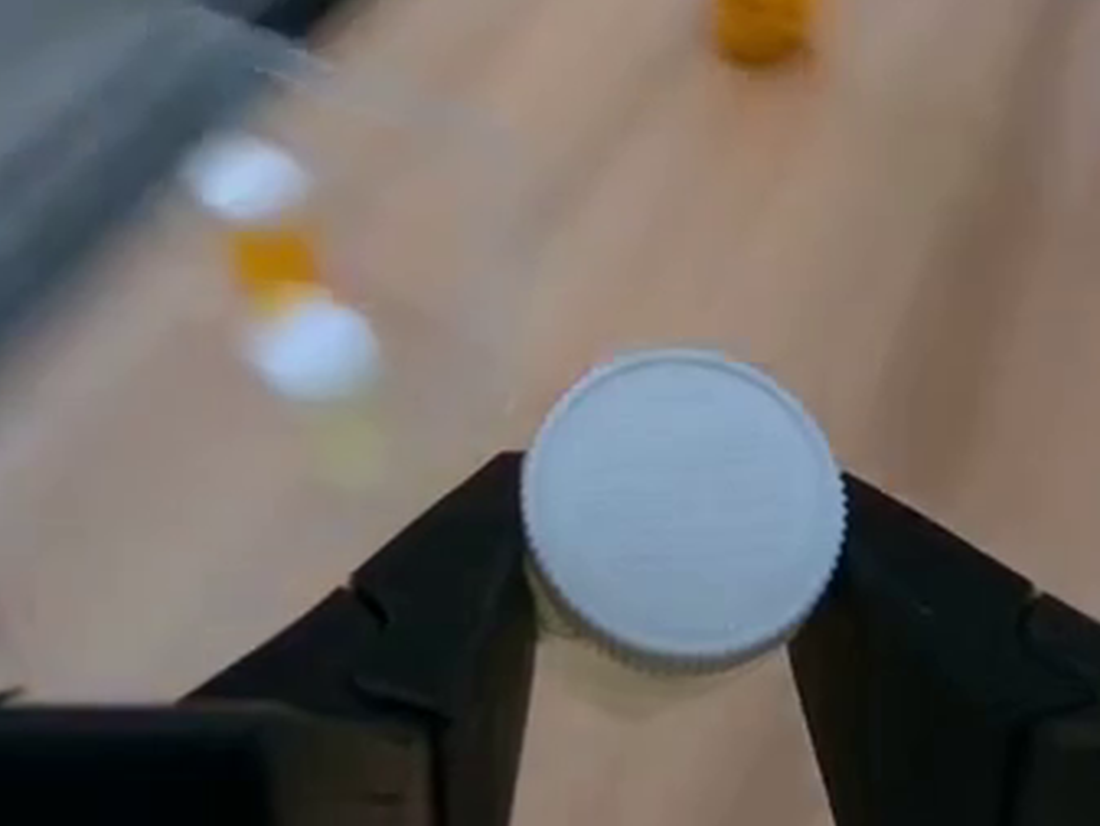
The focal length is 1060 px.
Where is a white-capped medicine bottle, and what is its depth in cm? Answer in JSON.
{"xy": [683, 510], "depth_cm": 8.4}
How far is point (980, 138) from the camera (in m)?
0.365
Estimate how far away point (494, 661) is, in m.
0.078
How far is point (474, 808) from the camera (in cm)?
7.4
